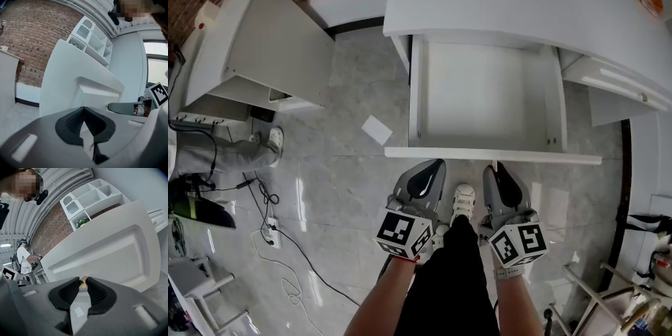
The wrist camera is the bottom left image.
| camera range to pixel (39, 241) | 157 cm |
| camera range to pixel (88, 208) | 61 cm |
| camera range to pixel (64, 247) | 12 cm |
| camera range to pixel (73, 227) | 70 cm |
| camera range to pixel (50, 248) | 137 cm |
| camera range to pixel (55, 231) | 122 cm |
